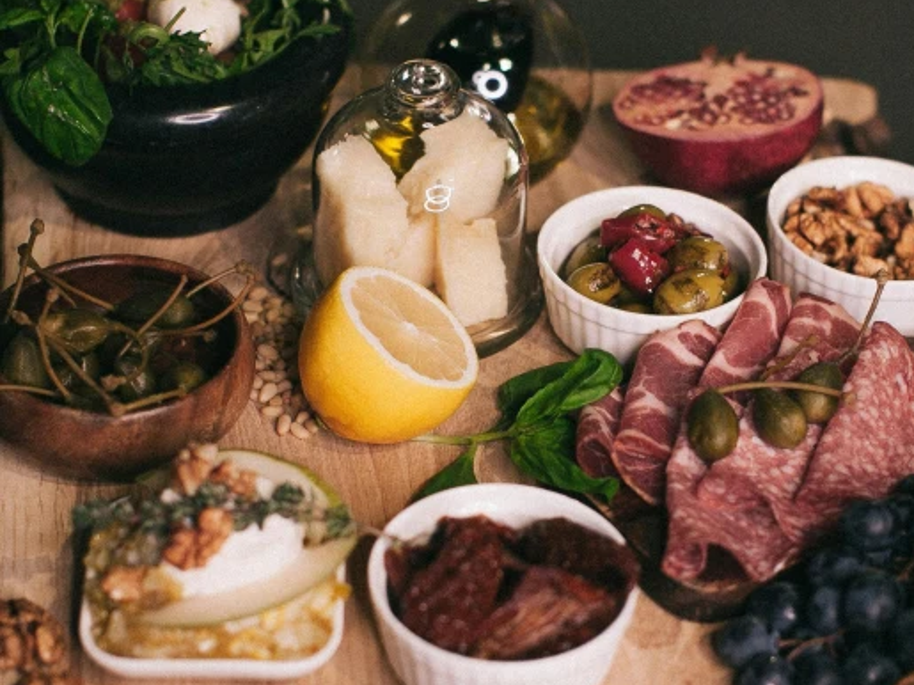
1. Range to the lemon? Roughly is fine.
28 inches
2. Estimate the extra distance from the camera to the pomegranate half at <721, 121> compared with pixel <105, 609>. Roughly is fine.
8 inches
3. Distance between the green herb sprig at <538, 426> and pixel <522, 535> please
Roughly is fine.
3 inches
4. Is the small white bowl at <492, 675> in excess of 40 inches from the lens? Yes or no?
No
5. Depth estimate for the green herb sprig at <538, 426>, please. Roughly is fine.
30 inches
